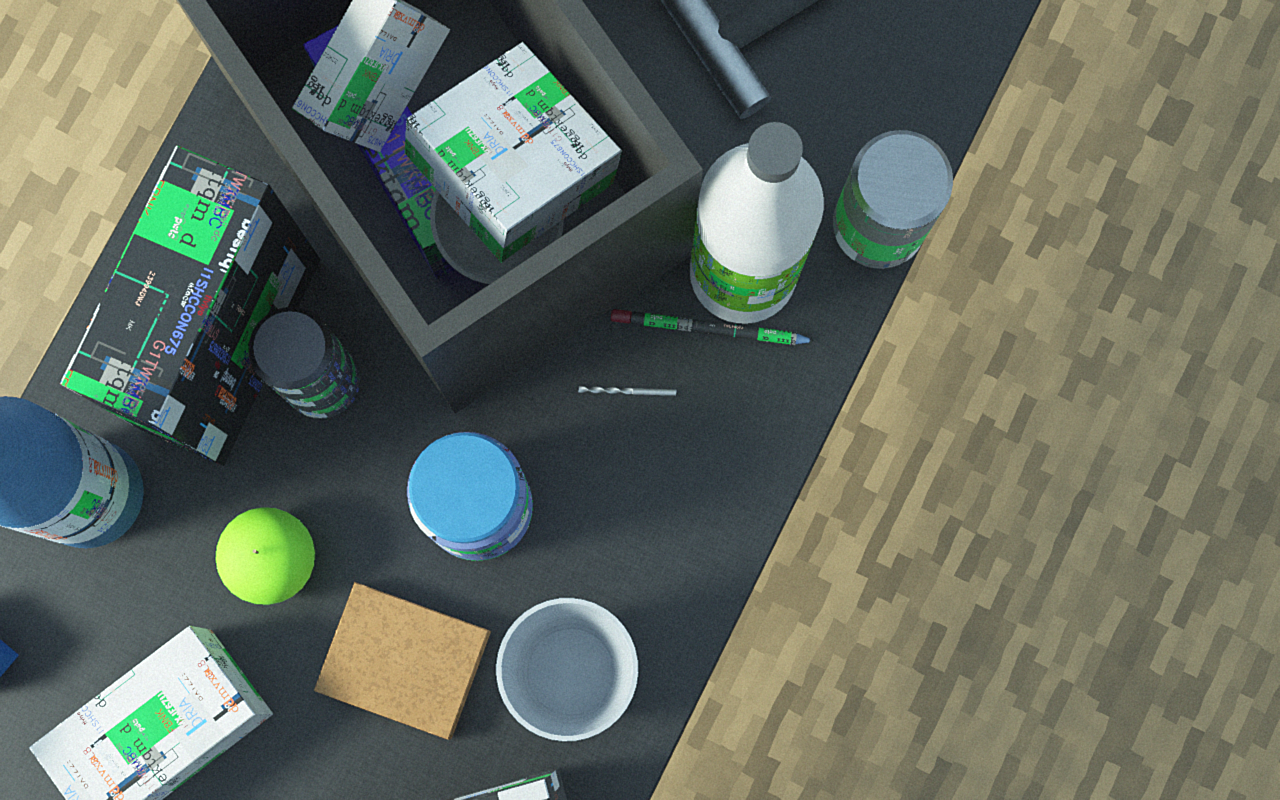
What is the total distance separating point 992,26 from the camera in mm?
1393

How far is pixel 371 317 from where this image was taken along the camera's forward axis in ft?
4.452

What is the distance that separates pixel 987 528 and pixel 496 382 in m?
0.981

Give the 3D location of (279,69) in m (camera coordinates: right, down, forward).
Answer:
(-0.257, -0.236, 1.382)

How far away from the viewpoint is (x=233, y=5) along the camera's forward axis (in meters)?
1.268

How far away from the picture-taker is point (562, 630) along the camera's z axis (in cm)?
131.9

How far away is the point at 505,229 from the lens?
1179mm

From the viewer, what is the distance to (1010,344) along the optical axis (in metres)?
2.206

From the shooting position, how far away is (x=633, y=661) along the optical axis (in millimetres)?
1235

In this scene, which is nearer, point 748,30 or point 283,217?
point 283,217

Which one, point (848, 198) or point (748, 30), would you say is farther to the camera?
point (748, 30)

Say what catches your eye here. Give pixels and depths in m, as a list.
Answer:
- cup [567,669]: 1.315 m
- bottle [755,226]: 1.144 m

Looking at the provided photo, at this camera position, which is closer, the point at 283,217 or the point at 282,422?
the point at 283,217

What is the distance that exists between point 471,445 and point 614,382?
16.3 cm

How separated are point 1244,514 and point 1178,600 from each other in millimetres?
124

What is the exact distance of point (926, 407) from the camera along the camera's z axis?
2194 mm

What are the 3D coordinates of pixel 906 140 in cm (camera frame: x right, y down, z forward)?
(17.2, -16.8, 125.3)

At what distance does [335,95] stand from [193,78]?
110.1 cm
